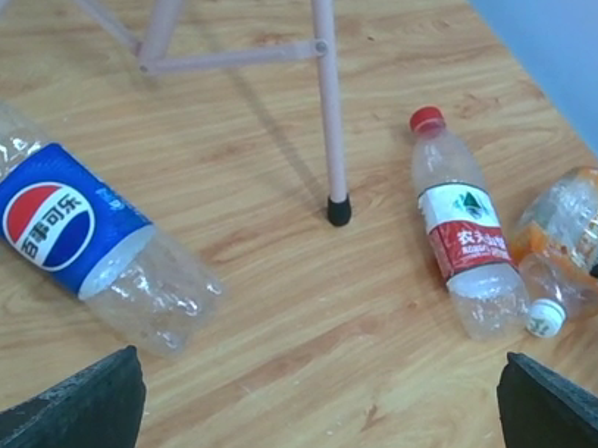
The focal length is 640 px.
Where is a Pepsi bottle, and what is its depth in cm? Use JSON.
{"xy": [9, 172], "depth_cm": 36.8}
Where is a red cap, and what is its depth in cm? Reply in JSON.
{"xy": [429, 113], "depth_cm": 59.8}
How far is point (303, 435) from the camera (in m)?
0.417
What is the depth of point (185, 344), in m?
0.378
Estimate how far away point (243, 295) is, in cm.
45.0
